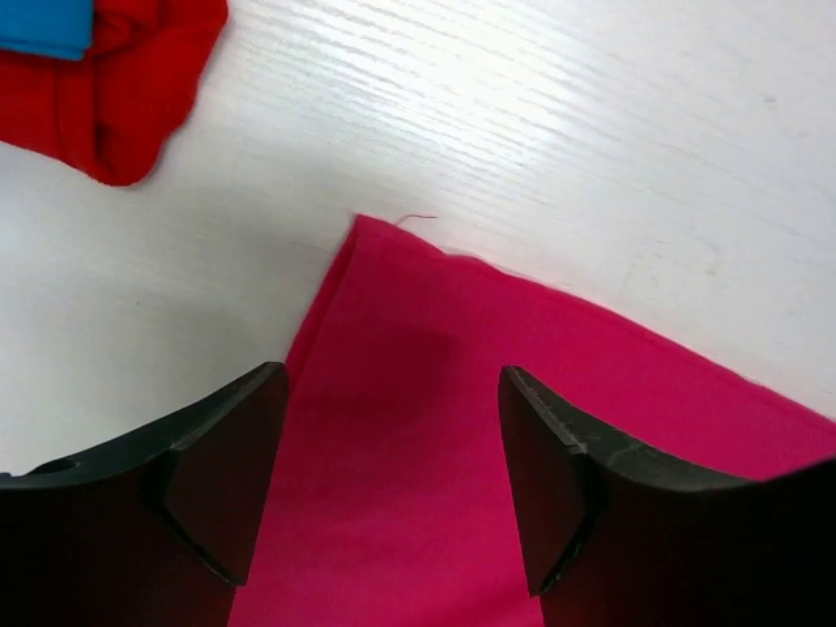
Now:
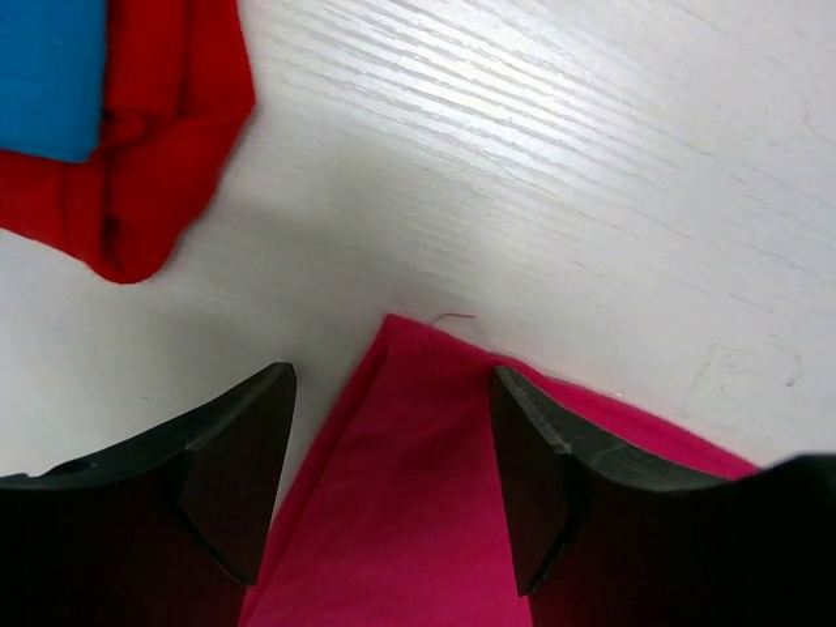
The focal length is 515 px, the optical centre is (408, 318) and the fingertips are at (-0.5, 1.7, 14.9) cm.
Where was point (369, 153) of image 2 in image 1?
[331, 65]
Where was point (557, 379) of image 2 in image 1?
[511, 275]
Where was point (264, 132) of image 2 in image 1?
[236, 47]
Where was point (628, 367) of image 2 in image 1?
[571, 260]
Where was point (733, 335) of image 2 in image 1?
[660, 228]
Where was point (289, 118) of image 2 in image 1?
[258, 34]
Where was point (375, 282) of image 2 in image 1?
[345, 187]
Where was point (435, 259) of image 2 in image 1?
[397, 164]
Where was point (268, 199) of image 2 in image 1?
[243, 108]
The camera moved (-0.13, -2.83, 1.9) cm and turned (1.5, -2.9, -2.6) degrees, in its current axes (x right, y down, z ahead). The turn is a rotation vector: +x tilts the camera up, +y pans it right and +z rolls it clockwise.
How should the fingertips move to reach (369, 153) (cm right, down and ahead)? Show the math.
In image 1: (331, 65)
Lens distortion: small
With the camera's turn undone = (331, 65) rotated by (-1.5, 2.9, 2.6) degrees = (369, 80)
Shift in y = 80 - 153 = -73 px
Pixels from centre = 80 - 318 = -238 px
Depth = (focal length × move down - pixels from centre × move ahead) / shift = (515 × (-2.83) - (-238) × 1.9) / (-73) = (-1457.45 - (-452.2)) / (-73) = -1005.25 / (-73) = 13.8 cm
Right of the camera = (x - centre x) × depth / focal length = (369 - 408) × 13.8 / 515 = -1.0 cm
Down from the camera = (y - centre y) × depth / focal length = (153 - 318) × 13.8 / 515 = -4.4 cm
From the fingertips = (right, down, depth) - fingertips = (-1.0, -4.4, 13.8) - (-0.5, 1.7, 14.9) = (-0.5, -6.1, -1.1) cm
Between the fingers? no
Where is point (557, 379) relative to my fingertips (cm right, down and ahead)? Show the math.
In image 1: (511, 275)
Lens distortion: small
With the camera's turn undone = (511, 275) rotated by (-1.5, 2.9, 2.6) degrees = (540, 293)
Shift in y = 293 - 379 = -86 px
Pixels from centre = 293 - 318 = -25 px
Depth = (focal length × move down - pixels from centre × move ahead) / shift = (515 × (-2.83) - (-25) × 1.9) / (-86) = (-1457.45 - (-47.5)) / (-86) = -1409.95 / (-86) = 16.4 cm
Right of the camera = (x - centre x) × depth / focal length = (557 - 408) × 16.4 / 515 = 4.7 cm
Down from the camera = (y - centre y) × depth / focal length = (379 - 318) × 16.4 / 515 = 1.9 cm
From the fingertips = (right, down, depth) - fingertips = (4.7, 1.9, 16.4) - (-0.5, 1.7, 14.9) = (5.2, 0.2, 1.5) cm
Between the fingers? no
